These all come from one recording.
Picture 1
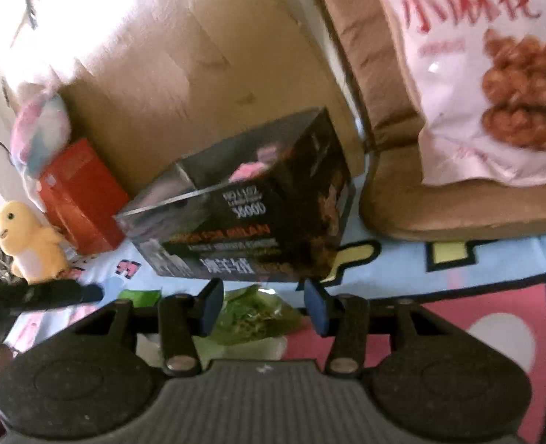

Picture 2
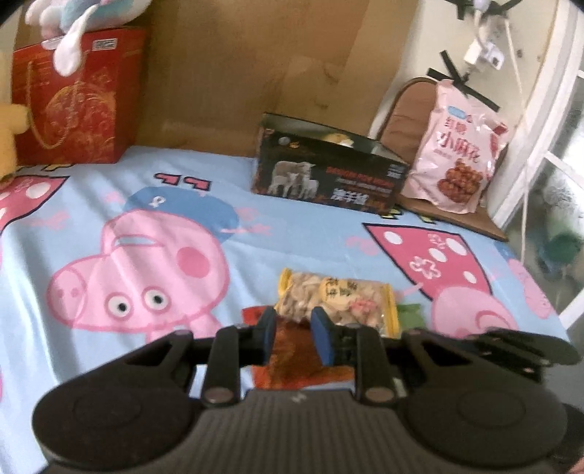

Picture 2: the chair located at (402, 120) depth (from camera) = 441mm.
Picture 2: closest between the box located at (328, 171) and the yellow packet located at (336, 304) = The yellow packet.
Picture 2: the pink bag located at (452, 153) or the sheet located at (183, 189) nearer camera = The sheet.
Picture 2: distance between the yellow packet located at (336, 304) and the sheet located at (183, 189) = 224mm.
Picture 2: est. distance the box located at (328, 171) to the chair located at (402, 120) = 246mm.
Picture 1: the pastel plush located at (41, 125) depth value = 318mm.
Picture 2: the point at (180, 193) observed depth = 285mm.
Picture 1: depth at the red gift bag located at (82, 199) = 390mm.
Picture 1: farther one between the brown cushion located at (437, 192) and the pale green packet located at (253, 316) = The brown cushion.
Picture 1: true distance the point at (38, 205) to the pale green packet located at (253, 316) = 455mm.
